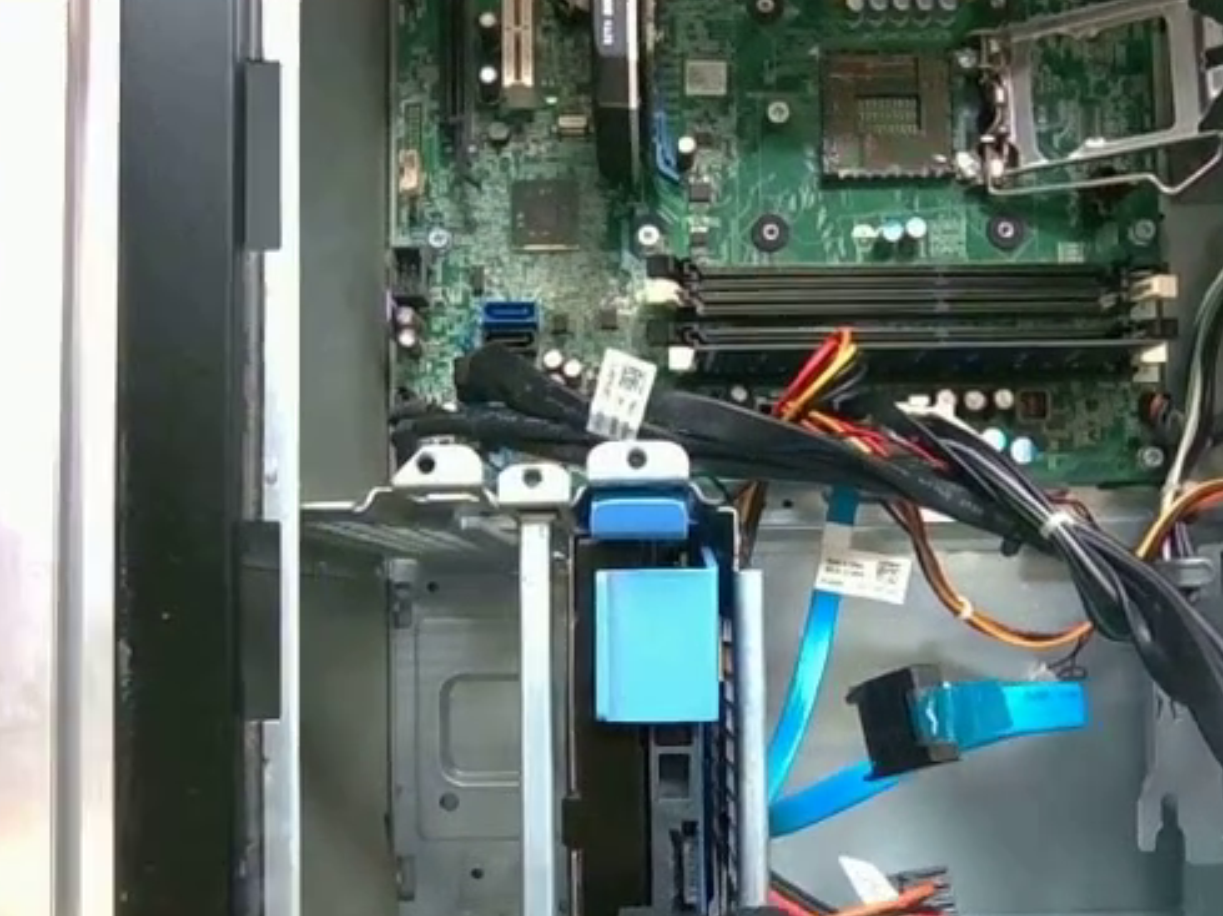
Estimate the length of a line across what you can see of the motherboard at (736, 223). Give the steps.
True span ≈ 24.3 cm
Opposite edges: (395, 223), (1159, 223)
Span in the image = 1159 − 395 = 764 px
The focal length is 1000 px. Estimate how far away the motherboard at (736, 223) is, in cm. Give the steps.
Depth = focal length × true span ÷ span in the image = 1000 × 24.3 ÷ 764 = 31.8 cm
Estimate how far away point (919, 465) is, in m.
0.259
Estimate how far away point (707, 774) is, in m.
0.176
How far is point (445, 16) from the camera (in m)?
0.315
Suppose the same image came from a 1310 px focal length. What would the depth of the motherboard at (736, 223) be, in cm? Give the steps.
Depth = focal length × true span ÷ span in the image = 1310 × 24.3 ÷ 764 = 41.7 cm
